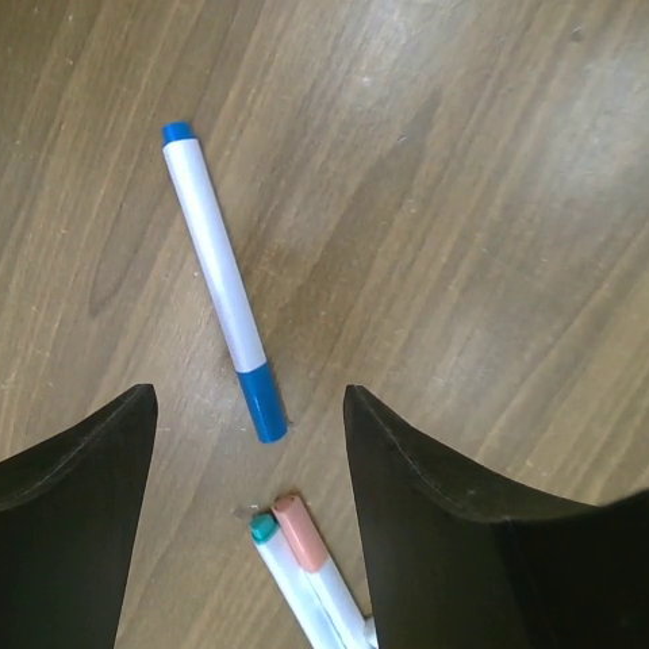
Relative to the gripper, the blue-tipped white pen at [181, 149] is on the left.
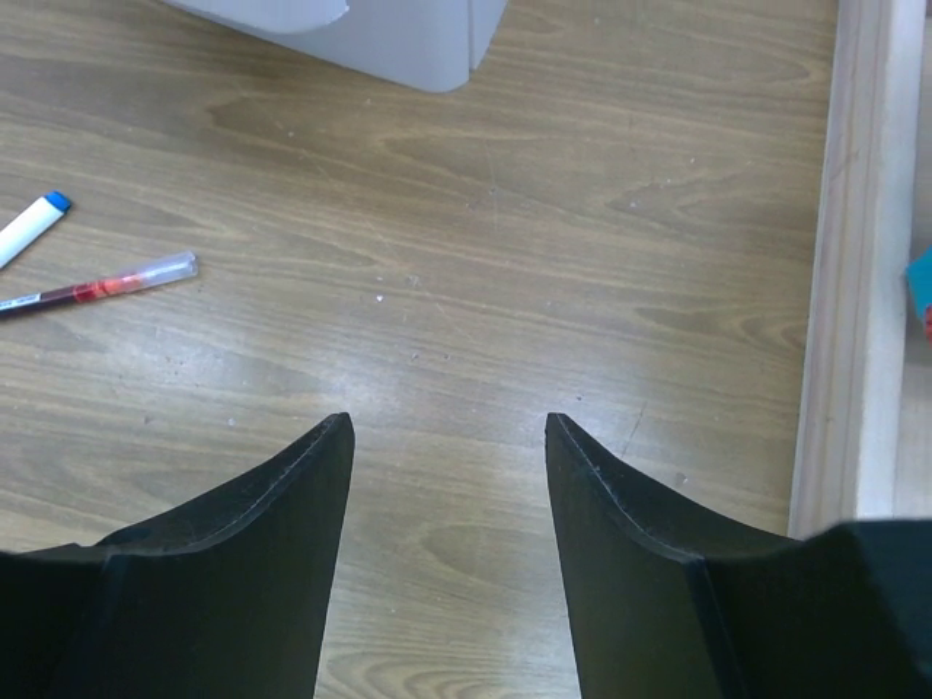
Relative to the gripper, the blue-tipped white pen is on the left.
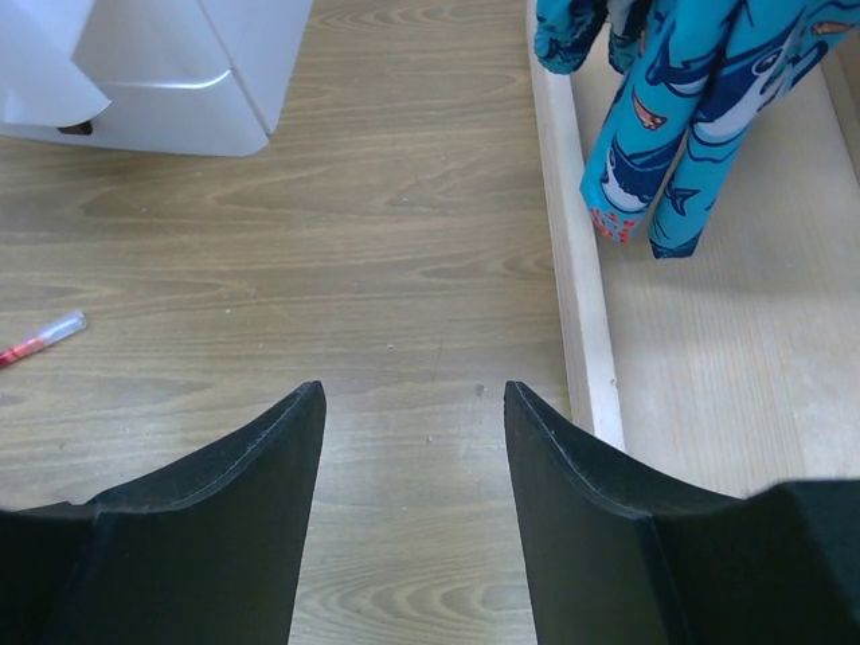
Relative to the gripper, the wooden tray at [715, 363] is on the right.
